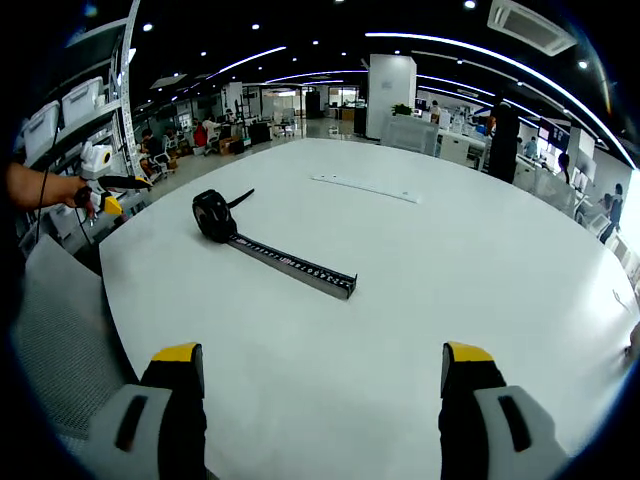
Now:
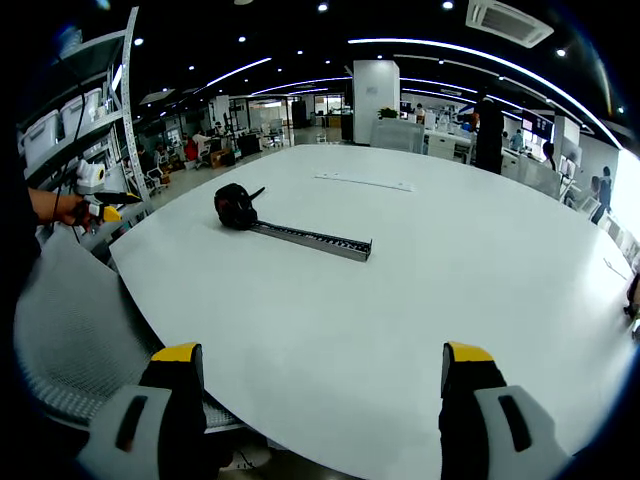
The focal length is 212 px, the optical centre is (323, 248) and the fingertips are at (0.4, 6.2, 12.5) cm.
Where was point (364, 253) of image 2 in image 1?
[346, 290]
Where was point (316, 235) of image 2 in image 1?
[294, 259]
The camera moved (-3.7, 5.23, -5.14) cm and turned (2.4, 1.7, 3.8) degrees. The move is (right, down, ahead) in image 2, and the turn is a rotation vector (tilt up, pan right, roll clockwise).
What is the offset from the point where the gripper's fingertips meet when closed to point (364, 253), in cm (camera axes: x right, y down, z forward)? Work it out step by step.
In image 1: (346, 290)
Lens distortion: small
With the camera's turn undone = (346, 290) rotated by (-2.4, -1.7, -3.8) degrees = (343, 298)
Shift in y = 298 - 253 = 45 px
Pixels from centre = 298 - 248 = 50 px
Depth = (focal length * move down - pixels from centre * move ahead) / shift = (212 * 5.23 - 50 * (-5.14)) / 45 = (1108.76 - (-257)) / 45 = 1365.76 / 45 = 30.4 cm
Right of the camera = (x - centre x) * depth / focal length = (364 - 323) * 30.4 / 212 = 5.9 cm
Down from the camera = (y - centre y) * depth / focal length = (253 - 248) * 30.4 / 212 = 0.7 cm
Offset = (right, down, depth) - fingertips = (5.9, 0.7, 30.4) - (0.4, 6.2, 12.5) = (5.5, -5.5, 17.9) cm
Is that point where the fingertips would close? no
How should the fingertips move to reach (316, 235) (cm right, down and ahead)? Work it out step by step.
In image 1: (294, 259)
Lens distortion: small
With the camera's turn undone = (294, 259) rotated by (-2.4, -1.7, -3.8) degrees = (289, 270)
Shift in y = 270 - 235 = 35 px
Pixels from centre = 270 - 248 = 22 px
Depth = (focal length * move down - pixels from centre * move ahead) / shift = (212 * 5.23 - 22 * (-5.14)) / 35 = (1108.76 - (-113.08)) / 35 = 1221.84 / 35 = 34.9 cm
Right of the camera = (x - centre x) * depth / focal length = (316 - 323) * 34.9 / 212 = -1.2 cm
Down from the camera = (y - centre y) * depth / focal length = (235 - 248) * 34.9 / 212 = -2.1 cm
Offset = (right, down, depth) - fingertips = (-1.2, -2.1, 34.9) - (0.4, 6.2, 12.5) = (-1.6, -8.3, 22.4) cm
Is that point where the fingertips would close? no
